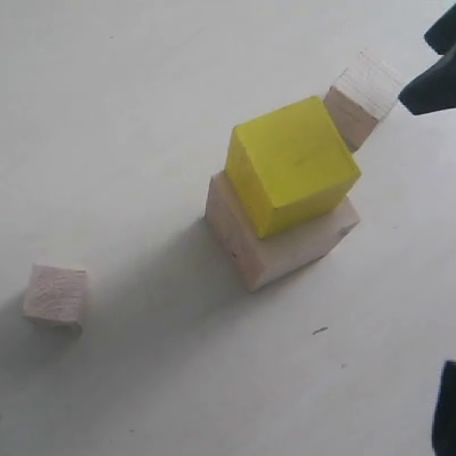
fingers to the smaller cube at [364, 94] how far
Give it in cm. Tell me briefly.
40.1 cm away.
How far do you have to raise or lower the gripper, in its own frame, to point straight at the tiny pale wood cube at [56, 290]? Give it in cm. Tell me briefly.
Move 9.8 cm down.
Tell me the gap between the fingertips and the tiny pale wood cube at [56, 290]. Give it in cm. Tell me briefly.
About 30.8 cm from the tiny pale wood cube at [56, 290].
